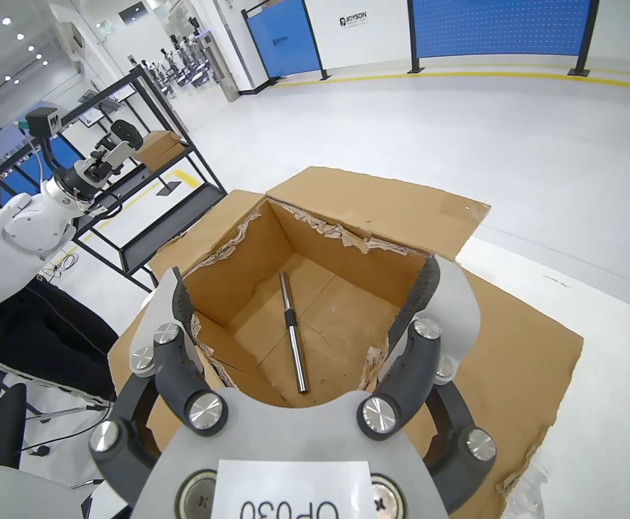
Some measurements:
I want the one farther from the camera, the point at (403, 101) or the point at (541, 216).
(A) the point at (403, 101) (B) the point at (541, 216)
A
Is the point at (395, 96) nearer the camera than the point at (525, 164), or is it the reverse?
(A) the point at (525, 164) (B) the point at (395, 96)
A
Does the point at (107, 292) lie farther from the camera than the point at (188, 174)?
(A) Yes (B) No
B
